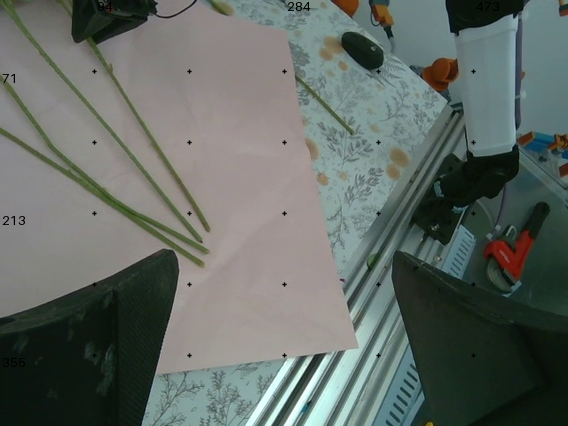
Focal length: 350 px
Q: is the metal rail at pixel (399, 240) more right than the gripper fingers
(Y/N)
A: Y
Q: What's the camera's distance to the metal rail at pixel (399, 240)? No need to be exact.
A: 0.53 meters
